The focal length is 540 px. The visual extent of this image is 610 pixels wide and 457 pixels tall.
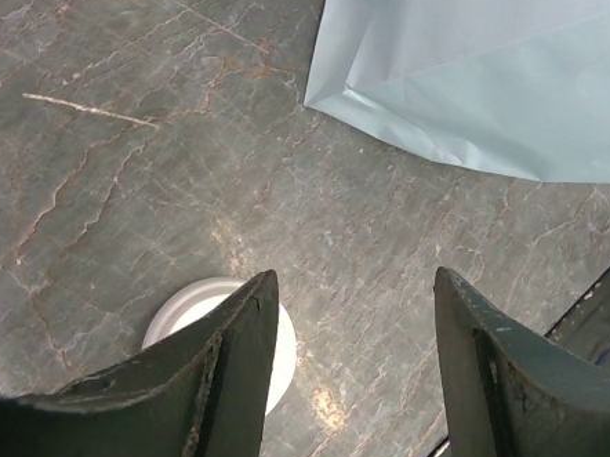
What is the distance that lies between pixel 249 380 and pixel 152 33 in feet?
0.893

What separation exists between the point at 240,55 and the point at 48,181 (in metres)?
0.137

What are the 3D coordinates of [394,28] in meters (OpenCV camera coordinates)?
(0.048, -0.109, 0.287)

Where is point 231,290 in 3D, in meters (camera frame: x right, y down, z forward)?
(-0.042, 0.035, 0.318)

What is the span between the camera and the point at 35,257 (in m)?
0.295

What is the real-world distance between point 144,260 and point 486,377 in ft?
0.857

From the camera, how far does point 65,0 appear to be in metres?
0.307

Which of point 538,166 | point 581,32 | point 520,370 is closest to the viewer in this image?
point 520,370

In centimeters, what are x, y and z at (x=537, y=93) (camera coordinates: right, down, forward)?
(11.2, -6.5, 24.8)

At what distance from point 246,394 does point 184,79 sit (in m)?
0.264

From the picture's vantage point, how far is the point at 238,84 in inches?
13.70

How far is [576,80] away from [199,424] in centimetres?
22.5

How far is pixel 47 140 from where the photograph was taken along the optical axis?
0.301 meters

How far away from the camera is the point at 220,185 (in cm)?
33.9

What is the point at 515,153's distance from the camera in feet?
1.055

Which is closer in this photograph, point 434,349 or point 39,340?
point 39,340

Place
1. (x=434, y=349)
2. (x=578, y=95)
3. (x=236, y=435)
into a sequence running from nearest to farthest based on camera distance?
1. (x=236, y=435)
2. (x=578, y=95)
3. (x=434, y=349)

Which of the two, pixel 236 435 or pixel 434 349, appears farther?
pixel 434 349

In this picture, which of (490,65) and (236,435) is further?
(490,65)

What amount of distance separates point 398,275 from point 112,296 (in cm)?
19.2

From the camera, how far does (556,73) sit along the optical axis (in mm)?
230

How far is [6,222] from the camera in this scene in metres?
0.290

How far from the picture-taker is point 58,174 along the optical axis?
0.302m
